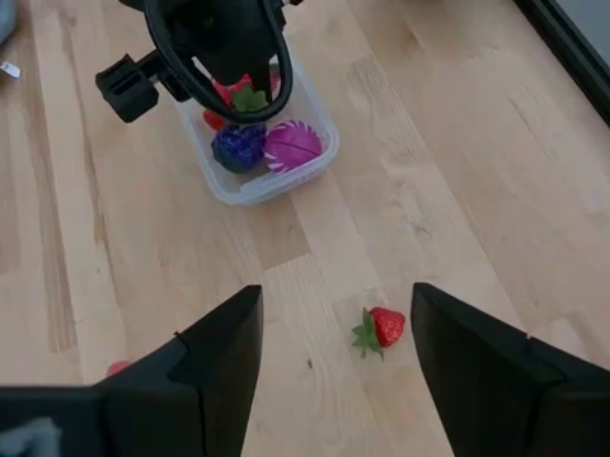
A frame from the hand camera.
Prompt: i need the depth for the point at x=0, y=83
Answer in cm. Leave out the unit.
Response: 50.0

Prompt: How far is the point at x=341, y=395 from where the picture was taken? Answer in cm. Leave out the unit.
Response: 33.3

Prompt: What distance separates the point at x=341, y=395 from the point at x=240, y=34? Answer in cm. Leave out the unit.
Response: 27.6

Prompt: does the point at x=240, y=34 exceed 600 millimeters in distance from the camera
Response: no

